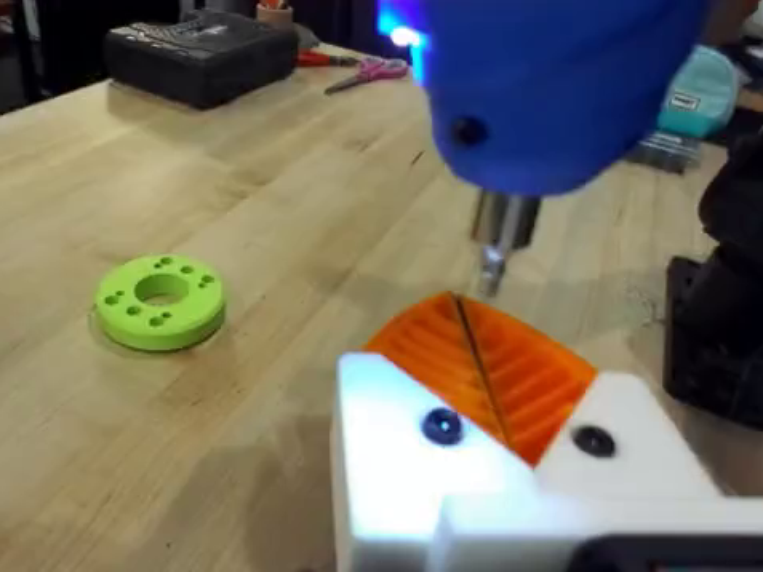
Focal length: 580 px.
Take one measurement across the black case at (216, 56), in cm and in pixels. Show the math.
Real span ≈ 26.3 cm
Edge pixels: (112, 78), (297, 40)
Span in the image = √((297 − 112)² + (78 − 40)²) = 189 px
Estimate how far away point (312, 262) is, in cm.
48.8
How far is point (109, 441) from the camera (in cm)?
32.9
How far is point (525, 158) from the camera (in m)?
0.091
